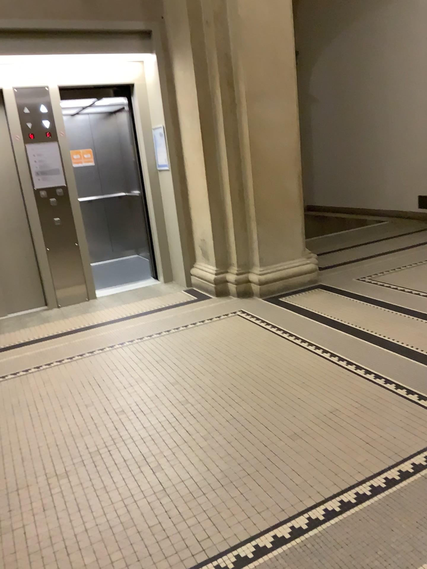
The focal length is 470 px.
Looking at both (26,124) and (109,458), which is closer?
(109,458)

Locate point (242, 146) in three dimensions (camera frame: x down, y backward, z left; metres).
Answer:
(-1.22, -4.38, -0.28)

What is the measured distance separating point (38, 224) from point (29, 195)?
301mm

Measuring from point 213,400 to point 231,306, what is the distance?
1.63 meters

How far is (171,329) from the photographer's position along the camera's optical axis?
3.99 meters

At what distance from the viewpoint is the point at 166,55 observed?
4.64 metres

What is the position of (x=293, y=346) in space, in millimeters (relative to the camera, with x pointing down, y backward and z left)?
(490, -3385, -580)

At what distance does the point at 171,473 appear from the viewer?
2.16 metres

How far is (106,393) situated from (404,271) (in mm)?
3254

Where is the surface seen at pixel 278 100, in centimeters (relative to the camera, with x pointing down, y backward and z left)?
(-167, -443, -61)

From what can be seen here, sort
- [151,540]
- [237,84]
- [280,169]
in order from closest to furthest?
[151,540] < [237,84] < [280,169]

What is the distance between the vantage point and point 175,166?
196 inches

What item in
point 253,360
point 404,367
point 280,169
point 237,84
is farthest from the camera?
point 280,169

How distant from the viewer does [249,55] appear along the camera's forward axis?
4184 millimetres

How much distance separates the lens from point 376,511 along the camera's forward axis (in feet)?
5.92

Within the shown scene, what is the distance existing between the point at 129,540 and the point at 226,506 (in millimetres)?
400

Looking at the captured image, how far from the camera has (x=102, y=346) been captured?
380cm

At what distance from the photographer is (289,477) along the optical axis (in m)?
2.04

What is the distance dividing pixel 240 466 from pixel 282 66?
3.67 m

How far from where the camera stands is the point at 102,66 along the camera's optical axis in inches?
188

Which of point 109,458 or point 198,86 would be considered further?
point 198,86

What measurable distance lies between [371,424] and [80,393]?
1779 millimetres

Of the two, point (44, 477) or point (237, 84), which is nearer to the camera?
point (44, 477)
